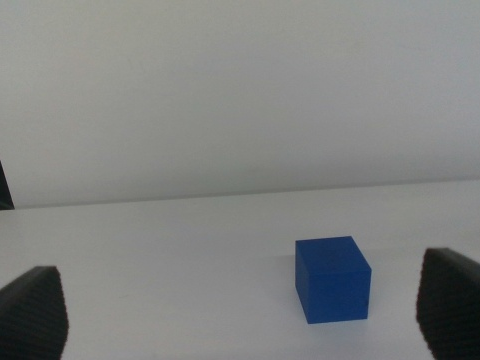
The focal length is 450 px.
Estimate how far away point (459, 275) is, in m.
0.10
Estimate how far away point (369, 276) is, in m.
0.36
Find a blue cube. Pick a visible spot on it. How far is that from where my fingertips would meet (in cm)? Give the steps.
Where the fingertips would meet: pixel (242, 291), depth ≈ 11.9 cm
Blue cube: pixel (333, 268), depth ≈ 35.8 cm
Forward = object depth - fingertip depth = 35.8 - 11.9 = 23.9 cm
Right of the fingertips ≈ 8.0 cm
Down from the fingertips ≈ 4.0 cm
Total distance = √(forward² + right² + down²) = √(23.9² + 8.0² + 4.0²) = 25.5 cm
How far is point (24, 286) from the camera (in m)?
0.10
